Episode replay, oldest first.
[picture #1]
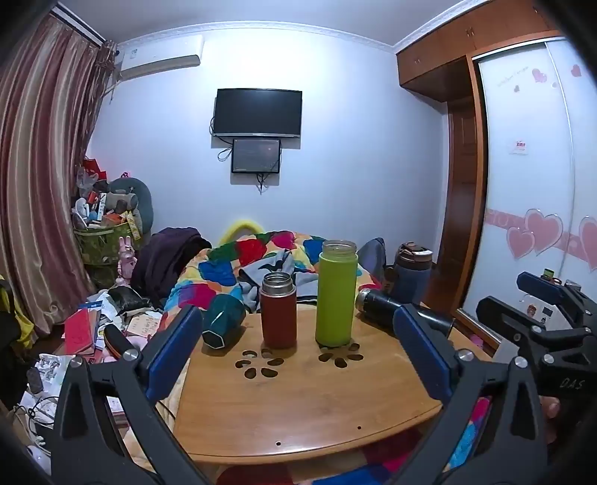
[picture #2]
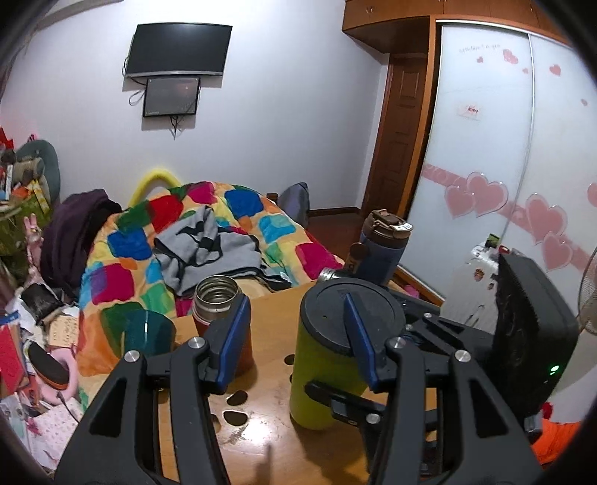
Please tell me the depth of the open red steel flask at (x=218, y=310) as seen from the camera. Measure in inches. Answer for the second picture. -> That's 7.7 inches.
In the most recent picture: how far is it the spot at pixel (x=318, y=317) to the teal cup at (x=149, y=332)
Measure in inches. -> My estimate is 8.5 inches.
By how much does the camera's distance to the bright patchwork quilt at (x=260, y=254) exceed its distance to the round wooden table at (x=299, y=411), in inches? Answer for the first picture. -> About 30.1 inches.
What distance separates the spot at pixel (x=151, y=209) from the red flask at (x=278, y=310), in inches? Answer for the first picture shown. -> Roughly 72.9 inches.
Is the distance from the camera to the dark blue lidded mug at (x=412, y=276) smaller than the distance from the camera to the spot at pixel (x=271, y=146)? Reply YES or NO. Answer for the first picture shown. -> YES
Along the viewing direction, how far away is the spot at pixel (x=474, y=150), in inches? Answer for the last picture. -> That's 39.3 inches.
